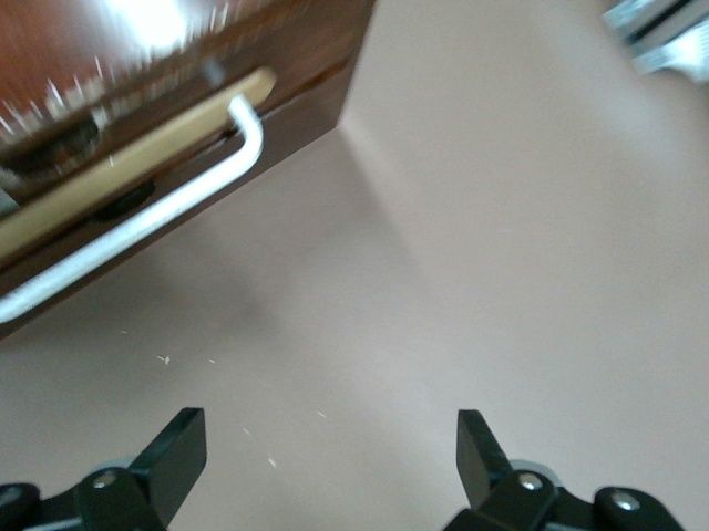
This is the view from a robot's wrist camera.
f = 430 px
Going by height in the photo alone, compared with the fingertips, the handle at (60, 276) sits higher.
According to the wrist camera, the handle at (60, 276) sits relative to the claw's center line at 6 cm up.
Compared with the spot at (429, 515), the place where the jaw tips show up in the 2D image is higher.
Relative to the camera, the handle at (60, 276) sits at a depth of 19 cm.
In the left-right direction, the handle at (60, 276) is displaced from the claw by 12 cm left.
